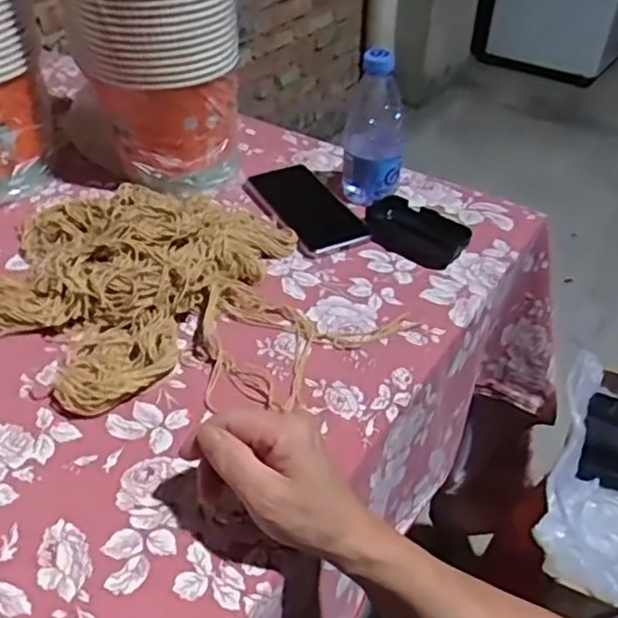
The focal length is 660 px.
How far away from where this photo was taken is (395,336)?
0.578 meters

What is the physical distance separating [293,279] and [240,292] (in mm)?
60

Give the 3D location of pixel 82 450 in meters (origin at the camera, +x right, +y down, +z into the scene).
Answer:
(-0.167, 0.104, 0.484)

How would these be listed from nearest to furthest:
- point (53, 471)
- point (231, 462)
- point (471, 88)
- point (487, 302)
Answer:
point (231, 462), point (53, 471), point (487, 302), point (471, 88)

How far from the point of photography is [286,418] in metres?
0.401

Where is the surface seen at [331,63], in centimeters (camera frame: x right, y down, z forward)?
(7.8, -86.5, 230.6)

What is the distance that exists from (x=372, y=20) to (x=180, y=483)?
2.593 m

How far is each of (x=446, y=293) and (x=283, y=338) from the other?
0.545 feet

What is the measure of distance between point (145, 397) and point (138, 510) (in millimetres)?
103

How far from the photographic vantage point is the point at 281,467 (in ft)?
1.282

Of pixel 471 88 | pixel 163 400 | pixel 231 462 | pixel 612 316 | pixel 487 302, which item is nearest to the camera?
pixel 231 462

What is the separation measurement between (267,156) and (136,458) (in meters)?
0.464

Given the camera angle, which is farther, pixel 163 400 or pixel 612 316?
pixel 612 316

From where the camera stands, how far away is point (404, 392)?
1.739 feet

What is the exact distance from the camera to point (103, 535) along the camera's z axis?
1.418 ft

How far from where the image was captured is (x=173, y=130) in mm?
702

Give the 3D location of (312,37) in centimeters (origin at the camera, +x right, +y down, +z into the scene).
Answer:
(1.1, -91.3, 219.9)

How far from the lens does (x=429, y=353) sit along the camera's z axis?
559mm

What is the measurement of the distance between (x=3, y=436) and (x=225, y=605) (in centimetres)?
21.8

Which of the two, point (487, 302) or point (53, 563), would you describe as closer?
point (53, 563)

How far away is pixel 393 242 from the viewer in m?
0.673

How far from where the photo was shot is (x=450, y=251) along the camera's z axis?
651 mm

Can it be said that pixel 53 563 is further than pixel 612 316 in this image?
No
